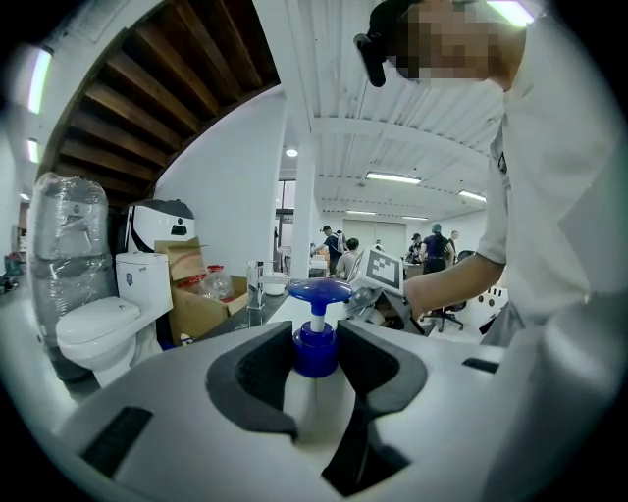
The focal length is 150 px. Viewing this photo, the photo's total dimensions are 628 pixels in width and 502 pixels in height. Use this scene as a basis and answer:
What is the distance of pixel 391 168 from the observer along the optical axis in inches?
110.20

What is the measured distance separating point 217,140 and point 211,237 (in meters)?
1.048

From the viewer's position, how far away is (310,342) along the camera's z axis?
95 mm

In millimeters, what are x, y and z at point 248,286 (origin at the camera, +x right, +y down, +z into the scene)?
(-219, 126, 470)

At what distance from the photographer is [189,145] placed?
1.174m

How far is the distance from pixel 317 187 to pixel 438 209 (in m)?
4.301

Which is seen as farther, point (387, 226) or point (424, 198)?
point (387, 226)

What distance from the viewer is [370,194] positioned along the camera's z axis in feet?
14.024

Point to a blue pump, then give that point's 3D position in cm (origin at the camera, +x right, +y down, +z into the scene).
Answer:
(316, 332), at (0.2, 5.9, 9.7)

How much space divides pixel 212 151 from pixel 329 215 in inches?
161.24

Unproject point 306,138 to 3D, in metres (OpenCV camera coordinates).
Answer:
(-0.103, -1.616, 1.864)

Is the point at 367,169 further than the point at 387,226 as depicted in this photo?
No

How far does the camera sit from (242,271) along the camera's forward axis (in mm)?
1195

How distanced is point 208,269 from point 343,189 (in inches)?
158.07

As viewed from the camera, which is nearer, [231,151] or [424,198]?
[231,151]

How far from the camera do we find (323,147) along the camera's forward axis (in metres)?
2.422

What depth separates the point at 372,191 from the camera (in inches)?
158.99

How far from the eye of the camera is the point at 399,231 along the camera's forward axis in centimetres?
478.0
